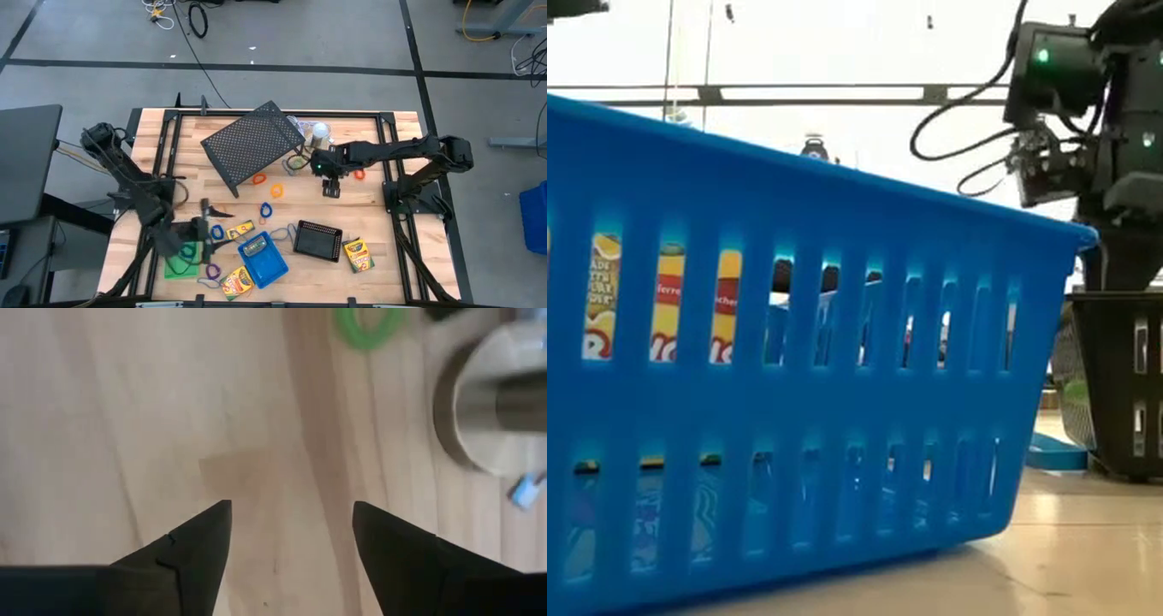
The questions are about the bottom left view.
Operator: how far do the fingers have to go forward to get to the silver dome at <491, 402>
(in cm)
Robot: Approx. 7.7 cm.
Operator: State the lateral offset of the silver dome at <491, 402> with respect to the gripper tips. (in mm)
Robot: Right 126 mm.
